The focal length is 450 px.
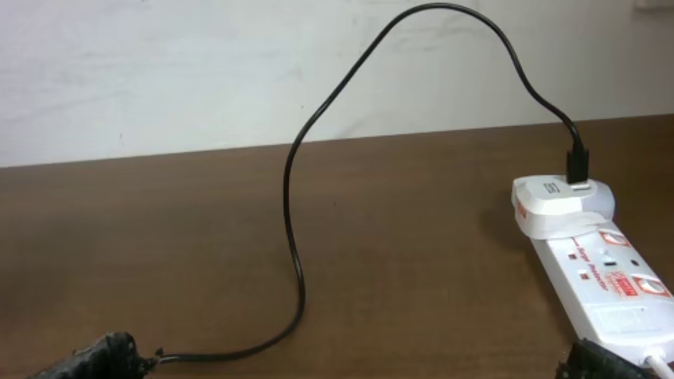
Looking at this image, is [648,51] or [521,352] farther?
[648,51]

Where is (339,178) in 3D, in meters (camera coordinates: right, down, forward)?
(0.003, -0.013, 0.525)

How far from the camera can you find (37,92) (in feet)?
2.02

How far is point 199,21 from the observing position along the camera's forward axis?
1.837ft

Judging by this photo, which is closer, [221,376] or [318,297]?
[221,376]

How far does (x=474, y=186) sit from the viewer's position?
1.553 ft

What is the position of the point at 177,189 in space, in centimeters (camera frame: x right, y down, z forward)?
(-19.3, 0.0, 54.7)

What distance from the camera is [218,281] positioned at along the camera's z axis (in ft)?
1.27

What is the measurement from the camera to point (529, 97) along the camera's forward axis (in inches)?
23.01

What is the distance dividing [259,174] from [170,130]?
168mm

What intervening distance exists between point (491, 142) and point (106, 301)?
0.46 metres

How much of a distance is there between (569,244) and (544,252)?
19 millimetres

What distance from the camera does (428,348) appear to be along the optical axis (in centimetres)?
29.7

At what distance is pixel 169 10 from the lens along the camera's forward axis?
55.6cm

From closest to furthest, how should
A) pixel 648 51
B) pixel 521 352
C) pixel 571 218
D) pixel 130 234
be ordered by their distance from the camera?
pixel 521 352, pixel 571 218, pixel 130 234, pixel 648 51

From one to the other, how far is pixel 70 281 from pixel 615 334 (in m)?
0.44

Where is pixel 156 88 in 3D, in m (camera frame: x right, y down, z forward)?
(-0.240, -0.135, 0.604)

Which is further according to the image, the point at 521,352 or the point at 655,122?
the point at 655,122

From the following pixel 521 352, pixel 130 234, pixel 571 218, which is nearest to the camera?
pixel 521 352

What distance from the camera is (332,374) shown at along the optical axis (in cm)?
28.9

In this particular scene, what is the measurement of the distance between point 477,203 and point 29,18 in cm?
58.7

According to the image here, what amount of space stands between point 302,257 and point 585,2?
456 millimetres

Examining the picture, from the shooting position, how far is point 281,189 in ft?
1.70
